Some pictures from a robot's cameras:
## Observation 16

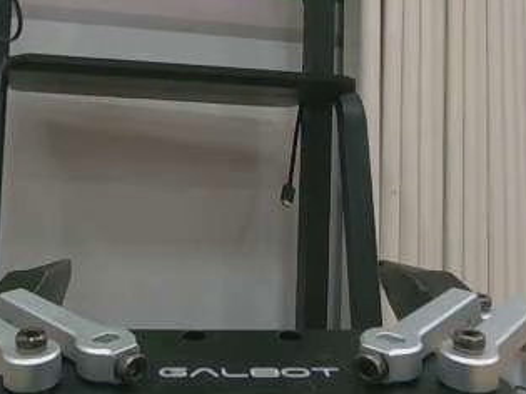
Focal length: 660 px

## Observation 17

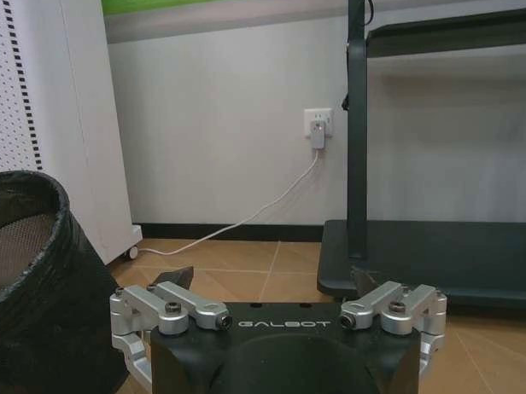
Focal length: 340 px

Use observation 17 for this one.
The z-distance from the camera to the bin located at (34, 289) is 29.0 cm.
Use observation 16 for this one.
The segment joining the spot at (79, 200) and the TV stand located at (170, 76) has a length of 36.1 cm.
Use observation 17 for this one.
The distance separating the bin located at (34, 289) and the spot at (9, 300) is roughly 2.2 cm.
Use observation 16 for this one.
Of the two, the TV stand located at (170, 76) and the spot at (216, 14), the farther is the spot at (216, 14).
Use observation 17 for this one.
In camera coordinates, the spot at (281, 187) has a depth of 111.1 cm.
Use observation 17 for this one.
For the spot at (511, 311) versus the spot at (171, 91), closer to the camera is the spot at (511, 311).
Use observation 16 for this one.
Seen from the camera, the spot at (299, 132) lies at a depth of 111.3 cm.
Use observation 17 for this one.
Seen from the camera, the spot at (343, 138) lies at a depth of 103.8 cm.
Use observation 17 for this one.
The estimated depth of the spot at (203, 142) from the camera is 112.5 cm.
